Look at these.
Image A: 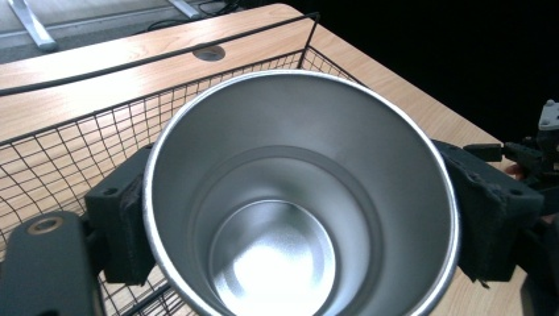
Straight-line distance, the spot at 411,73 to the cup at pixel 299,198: 761 mm.
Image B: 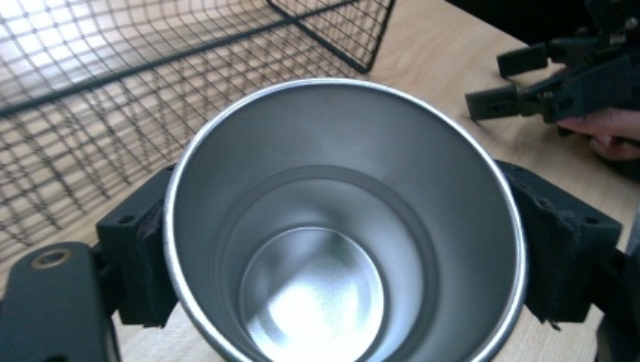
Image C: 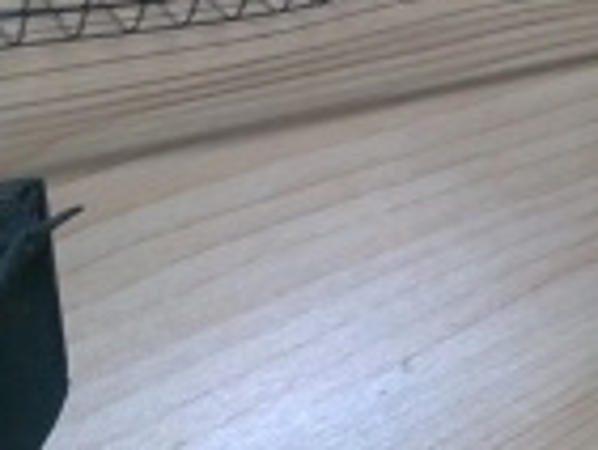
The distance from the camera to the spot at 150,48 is 220 mm.
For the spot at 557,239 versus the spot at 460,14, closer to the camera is the spot at 557,239.
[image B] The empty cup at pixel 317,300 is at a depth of 109 mm.
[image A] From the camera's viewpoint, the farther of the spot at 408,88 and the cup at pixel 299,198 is the spot at 408,88.
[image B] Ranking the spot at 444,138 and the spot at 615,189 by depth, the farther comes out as the spot at 615,189.
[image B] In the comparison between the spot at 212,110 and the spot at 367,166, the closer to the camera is the spot at 367,166.
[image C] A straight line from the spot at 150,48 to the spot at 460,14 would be 95 mm long.
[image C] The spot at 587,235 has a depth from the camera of 223 mm.
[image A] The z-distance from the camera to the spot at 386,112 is 84 mm.
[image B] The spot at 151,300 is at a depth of 71 mm.
